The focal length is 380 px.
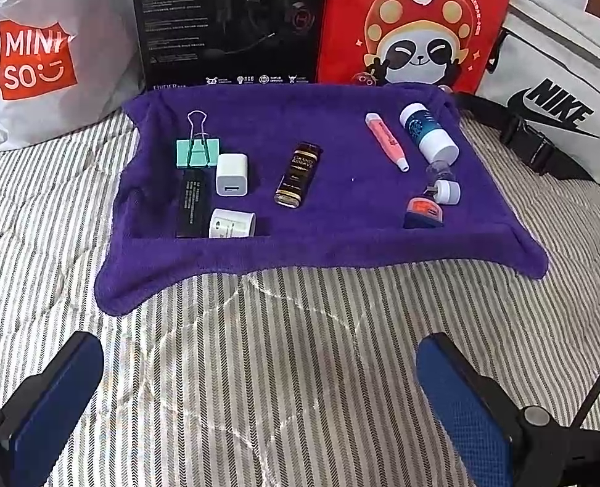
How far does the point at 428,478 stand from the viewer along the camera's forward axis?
0.701 ft

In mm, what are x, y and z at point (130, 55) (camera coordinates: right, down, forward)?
(-192, -218, 366)

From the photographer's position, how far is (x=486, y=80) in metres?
0.451

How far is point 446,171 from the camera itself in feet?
1.137

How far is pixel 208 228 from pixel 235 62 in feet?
0.716

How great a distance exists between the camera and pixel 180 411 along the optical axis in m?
0.227

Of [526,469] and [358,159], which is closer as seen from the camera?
[526,469]

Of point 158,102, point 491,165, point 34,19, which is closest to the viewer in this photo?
point 34,19

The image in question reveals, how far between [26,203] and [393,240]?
34.8 centimetres

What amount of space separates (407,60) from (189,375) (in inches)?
16.09

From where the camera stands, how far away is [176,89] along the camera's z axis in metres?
0.367

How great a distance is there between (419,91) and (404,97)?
23 millimetres

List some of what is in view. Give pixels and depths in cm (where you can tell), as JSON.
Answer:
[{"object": "white Miniso bag", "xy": [20, 26], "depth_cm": 23.5}, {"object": "purple towel", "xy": [328, 243], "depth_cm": 27.6}, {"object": "green binder clip", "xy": [197, 149], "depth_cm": 34.2}, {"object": "striped bedcover", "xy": [235, 416], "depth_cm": 23.0}, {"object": "white Nike pouch", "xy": [575, 87]}]

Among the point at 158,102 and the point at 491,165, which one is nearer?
the point at 158,102

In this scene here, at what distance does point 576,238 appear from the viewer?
0.360 metres

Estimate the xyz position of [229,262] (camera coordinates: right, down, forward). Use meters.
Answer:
(-0.053, 0.015, 0.279)

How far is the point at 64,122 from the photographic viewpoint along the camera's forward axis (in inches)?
13.58

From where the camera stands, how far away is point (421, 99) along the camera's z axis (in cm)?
41.2
